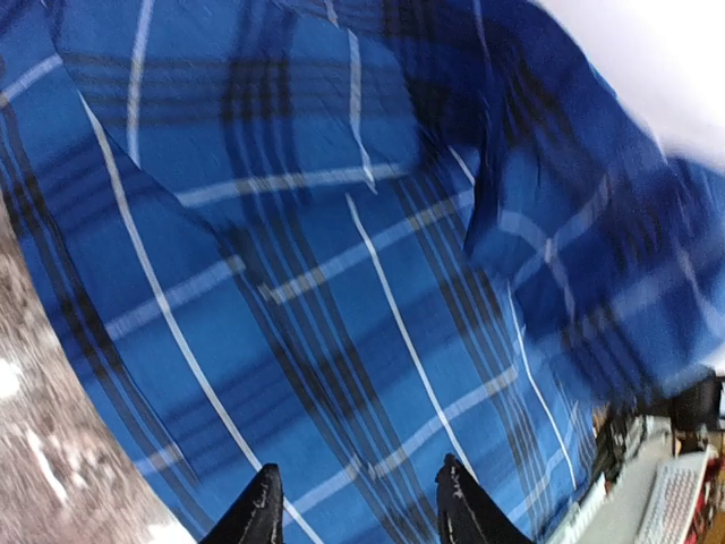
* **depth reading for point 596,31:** 0.434 m
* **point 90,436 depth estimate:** 0.148 m
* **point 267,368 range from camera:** 0.184 m
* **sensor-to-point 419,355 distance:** 0.240 m
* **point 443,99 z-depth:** 0.243 m
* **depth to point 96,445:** 0.149 m
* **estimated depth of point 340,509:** 0.191 m
